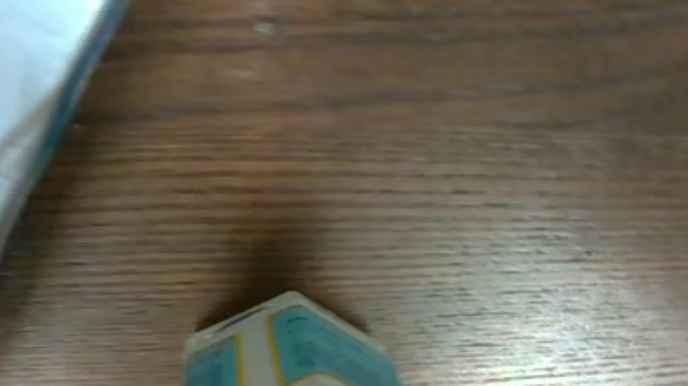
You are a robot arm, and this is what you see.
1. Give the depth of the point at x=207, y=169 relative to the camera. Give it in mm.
around 103 mm
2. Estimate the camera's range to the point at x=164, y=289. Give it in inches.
around 4.2 in
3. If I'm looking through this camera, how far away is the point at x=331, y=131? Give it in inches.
around 4.2 in
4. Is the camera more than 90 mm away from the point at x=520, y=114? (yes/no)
yes
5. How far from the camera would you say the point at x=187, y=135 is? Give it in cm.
around 10.1 cm
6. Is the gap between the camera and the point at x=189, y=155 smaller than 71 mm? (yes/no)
no
